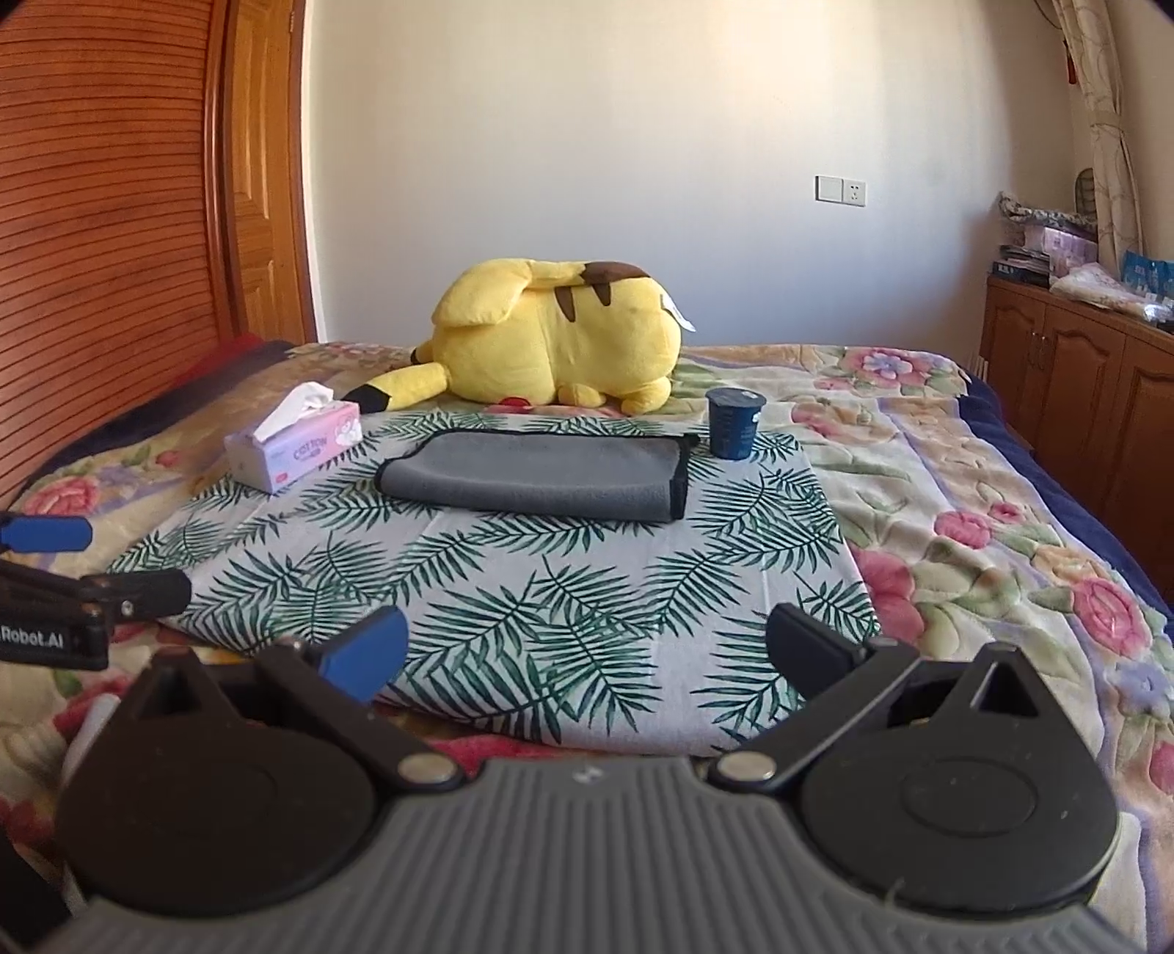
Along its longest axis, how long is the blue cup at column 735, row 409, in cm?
7.8
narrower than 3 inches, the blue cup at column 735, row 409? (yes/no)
yes
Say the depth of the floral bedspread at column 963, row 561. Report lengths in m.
0.414
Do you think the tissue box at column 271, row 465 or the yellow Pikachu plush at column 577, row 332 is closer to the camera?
tissue box
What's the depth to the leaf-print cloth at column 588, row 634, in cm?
33.6
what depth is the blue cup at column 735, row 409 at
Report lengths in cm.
55.3
